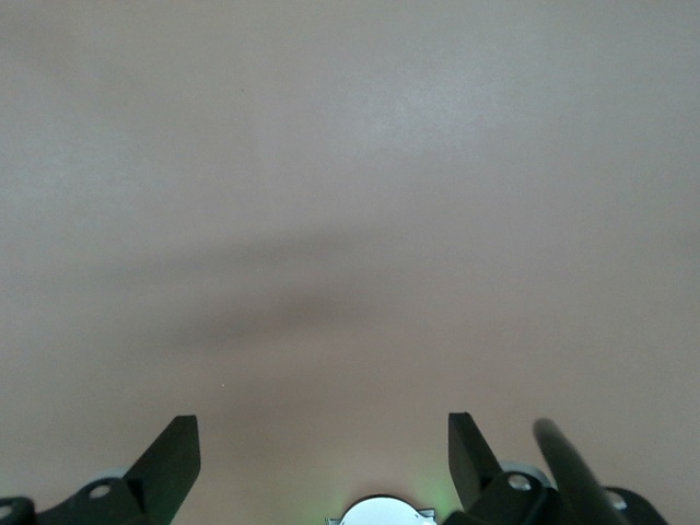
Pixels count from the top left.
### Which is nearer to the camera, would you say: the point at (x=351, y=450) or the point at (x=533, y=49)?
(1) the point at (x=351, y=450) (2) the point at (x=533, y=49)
(2) the point at (x=533, y=49)

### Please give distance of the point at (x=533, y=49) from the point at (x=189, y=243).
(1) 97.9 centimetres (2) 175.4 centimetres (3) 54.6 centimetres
(3) 54.6 centimetres

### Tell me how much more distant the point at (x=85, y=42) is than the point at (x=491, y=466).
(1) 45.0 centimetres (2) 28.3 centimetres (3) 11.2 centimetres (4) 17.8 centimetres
(1) 45.0 centimetres

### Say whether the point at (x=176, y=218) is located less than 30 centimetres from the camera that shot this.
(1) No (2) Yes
(1) No

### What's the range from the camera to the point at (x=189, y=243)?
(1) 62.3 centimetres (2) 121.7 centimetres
(1) 62.3 centimetres

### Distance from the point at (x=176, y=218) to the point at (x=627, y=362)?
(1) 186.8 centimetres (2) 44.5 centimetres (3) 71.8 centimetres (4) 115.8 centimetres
(3) 71.8 centimetres

